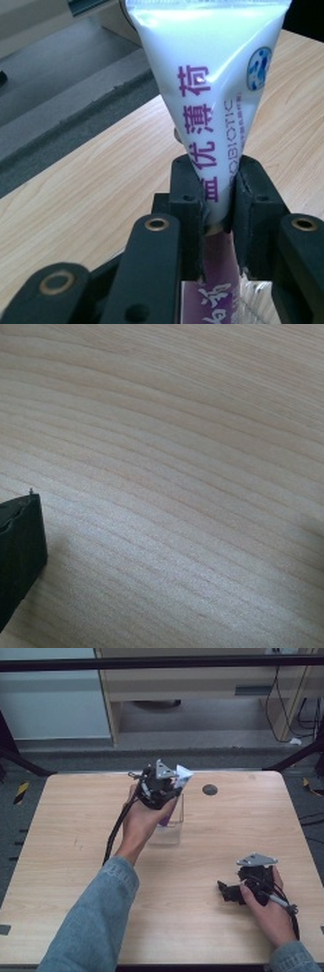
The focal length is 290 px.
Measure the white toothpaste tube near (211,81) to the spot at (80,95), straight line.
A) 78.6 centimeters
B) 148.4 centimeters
B)
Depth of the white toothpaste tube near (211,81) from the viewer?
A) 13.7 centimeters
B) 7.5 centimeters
B)
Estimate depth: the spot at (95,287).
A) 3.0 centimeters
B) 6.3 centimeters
B)
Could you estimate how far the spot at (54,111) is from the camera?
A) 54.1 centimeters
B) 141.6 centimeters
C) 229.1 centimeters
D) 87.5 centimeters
B)
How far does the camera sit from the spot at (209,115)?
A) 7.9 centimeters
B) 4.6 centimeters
A)
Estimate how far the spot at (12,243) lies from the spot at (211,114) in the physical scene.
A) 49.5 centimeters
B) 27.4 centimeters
B)
